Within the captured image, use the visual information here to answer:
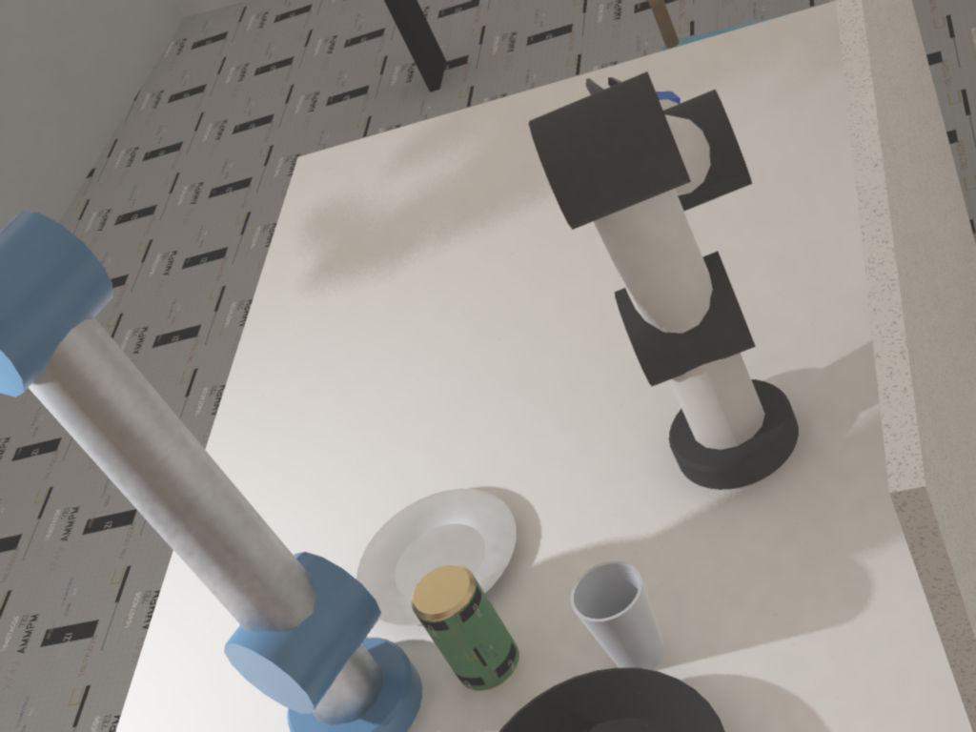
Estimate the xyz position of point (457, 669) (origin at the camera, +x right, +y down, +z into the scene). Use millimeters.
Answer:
(-29, 293, 1555)

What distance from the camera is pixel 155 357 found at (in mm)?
3947

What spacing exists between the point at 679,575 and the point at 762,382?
234 mm

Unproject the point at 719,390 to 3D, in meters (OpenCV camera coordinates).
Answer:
(0.227, 0.024, 1.583)

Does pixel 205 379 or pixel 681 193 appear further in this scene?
pixel 205 379

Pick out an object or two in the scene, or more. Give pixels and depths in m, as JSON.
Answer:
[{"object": "plate", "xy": [434, 543], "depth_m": 1.746}, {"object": "cup", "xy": [625, 629], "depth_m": 1.462}]

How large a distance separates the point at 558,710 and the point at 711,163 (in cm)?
53.5

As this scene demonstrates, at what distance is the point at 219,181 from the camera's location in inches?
176.14

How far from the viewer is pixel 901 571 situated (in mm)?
1483

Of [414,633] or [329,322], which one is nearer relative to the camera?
[414,633]

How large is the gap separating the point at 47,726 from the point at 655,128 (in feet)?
7.433

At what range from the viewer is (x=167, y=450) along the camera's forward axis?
137.9cm

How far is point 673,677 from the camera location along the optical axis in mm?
1440

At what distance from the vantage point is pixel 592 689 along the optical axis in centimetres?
148.1

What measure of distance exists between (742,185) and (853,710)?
0.512 meters

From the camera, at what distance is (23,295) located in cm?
127.2

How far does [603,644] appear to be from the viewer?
148.8cm

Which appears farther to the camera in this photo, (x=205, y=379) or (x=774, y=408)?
(x=205, y=379)
